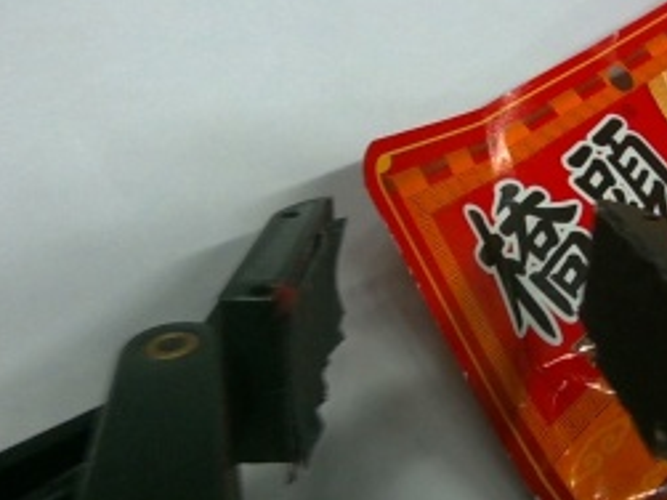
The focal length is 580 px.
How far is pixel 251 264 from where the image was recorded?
3.20 inches

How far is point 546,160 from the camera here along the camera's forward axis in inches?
5.27

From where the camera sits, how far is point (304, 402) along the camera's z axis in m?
0.080

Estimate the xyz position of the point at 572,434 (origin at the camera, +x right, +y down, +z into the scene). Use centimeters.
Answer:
(4.8, 3.7, 11.2)

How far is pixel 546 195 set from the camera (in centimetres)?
12.9

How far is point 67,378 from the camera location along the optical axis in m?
0.108

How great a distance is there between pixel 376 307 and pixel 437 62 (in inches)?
2.95

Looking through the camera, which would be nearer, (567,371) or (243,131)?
(567,371)

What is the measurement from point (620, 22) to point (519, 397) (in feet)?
0.439

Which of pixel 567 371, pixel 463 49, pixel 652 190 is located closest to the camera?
pixel 567 371

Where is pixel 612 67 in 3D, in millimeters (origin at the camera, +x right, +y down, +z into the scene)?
(79, -52, 153)

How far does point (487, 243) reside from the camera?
126 millimetres

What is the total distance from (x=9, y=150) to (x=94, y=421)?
0.079 meters

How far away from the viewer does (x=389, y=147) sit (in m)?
0.132

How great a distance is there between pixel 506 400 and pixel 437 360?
0.052 feet

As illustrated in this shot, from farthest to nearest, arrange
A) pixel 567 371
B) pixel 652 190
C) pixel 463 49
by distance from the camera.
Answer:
pixel 463 49, pixel 652 190, pixel 567 371

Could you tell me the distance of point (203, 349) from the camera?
70 millimetres

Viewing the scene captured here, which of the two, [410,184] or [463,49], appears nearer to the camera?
[410,184]

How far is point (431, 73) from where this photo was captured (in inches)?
6.04

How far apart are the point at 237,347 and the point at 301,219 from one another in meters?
0.027

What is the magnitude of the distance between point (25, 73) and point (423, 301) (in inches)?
4.00

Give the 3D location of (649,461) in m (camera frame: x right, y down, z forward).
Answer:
(0.056, 0.038, 0.097)
